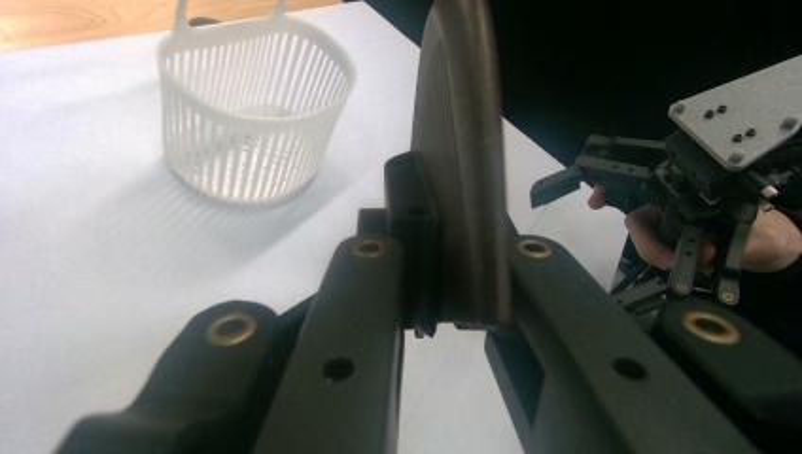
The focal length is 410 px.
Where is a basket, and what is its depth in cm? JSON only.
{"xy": [258, 74], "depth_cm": 33.6}
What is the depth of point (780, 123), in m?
0.214
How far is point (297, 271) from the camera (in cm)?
29.8
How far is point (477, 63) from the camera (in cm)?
7.1
